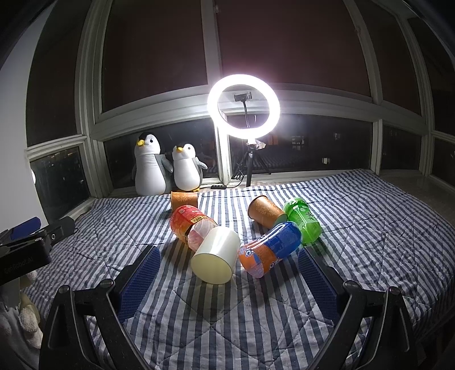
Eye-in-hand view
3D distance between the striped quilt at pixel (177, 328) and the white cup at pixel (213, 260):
13.0 cm.
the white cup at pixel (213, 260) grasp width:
7.0 cm.
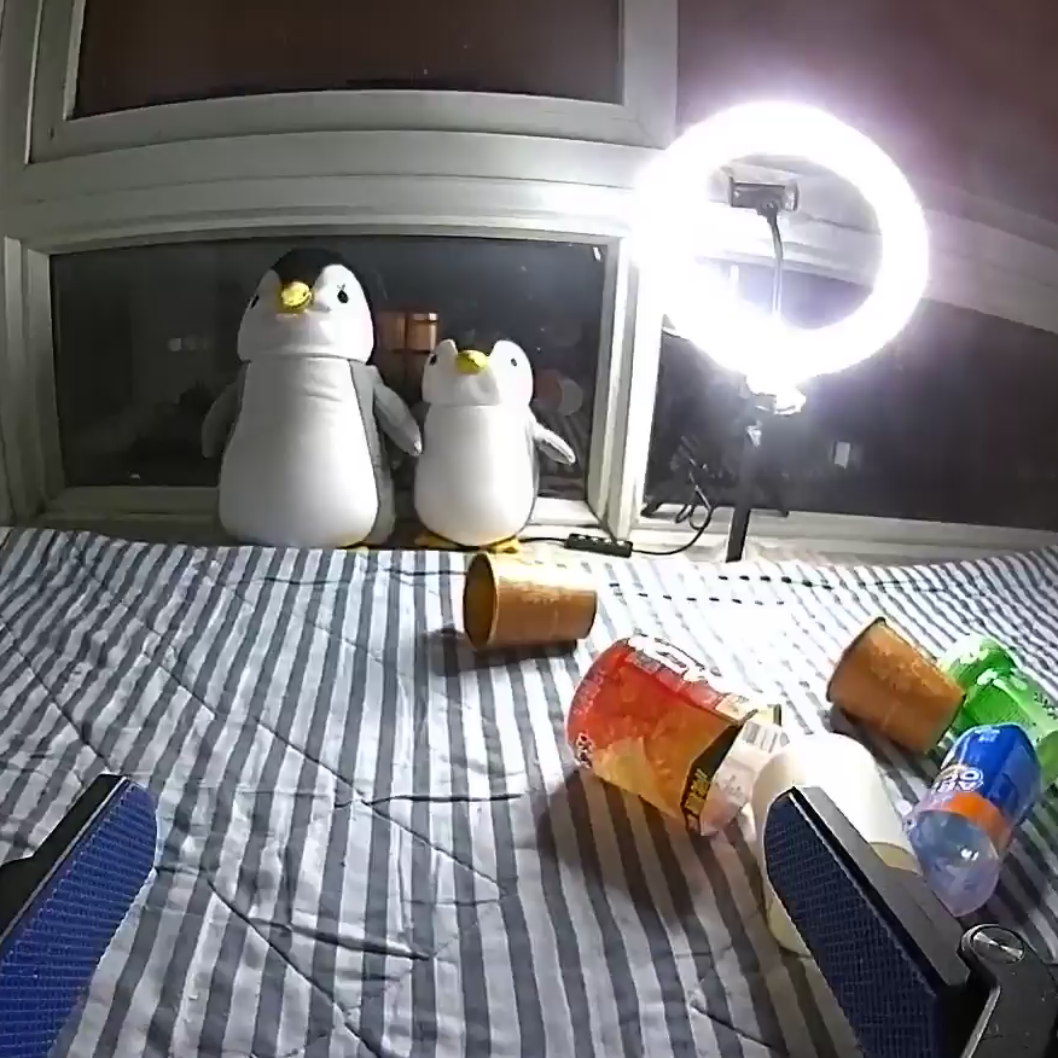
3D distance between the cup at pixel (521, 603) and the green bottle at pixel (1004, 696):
35.4 cm.
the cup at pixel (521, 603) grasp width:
6.3 cm.
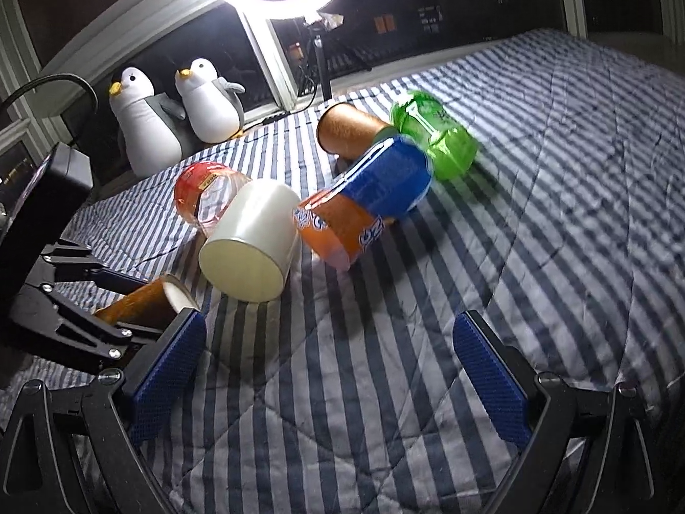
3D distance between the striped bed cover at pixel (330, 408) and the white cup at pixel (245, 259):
12.6 cm.
